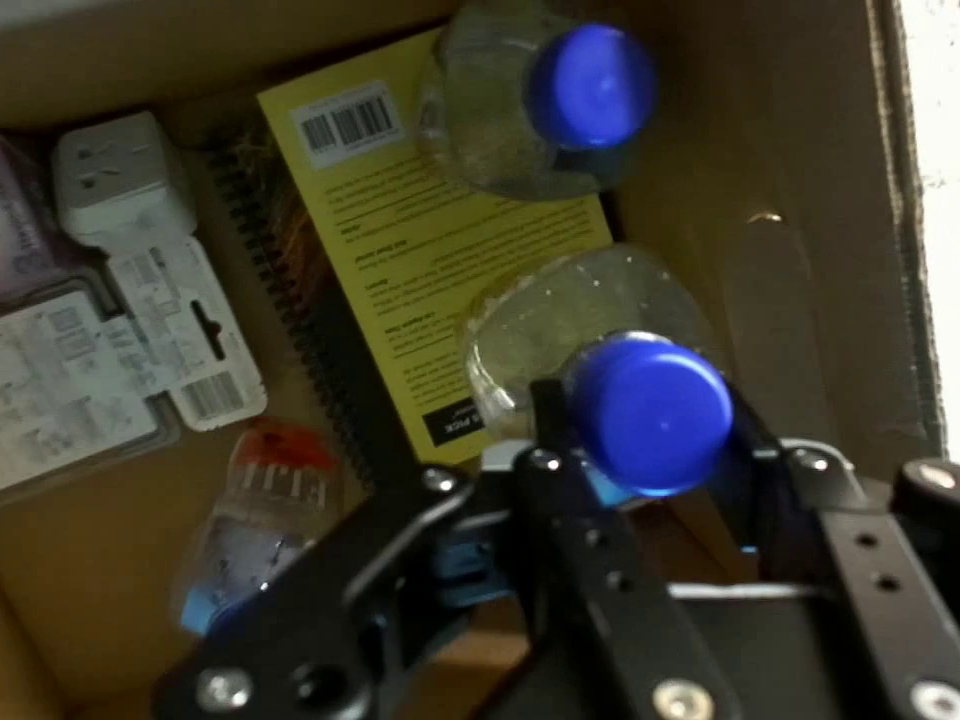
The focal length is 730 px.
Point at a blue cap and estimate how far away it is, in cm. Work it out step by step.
Location: (651, 416)
Edges: (596, 347), (708, 475)
Apparent size = sqrt((708 - 596)**2 + (475 - 347)**2) = 170 px
Actual size ~ 3.5 cm
Depth = focal length * actual size / apparent size = 730 * 3.5 / 170 = 15.0 cm
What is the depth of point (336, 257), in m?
0.364
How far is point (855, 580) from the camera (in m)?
0.090
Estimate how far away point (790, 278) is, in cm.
22.7
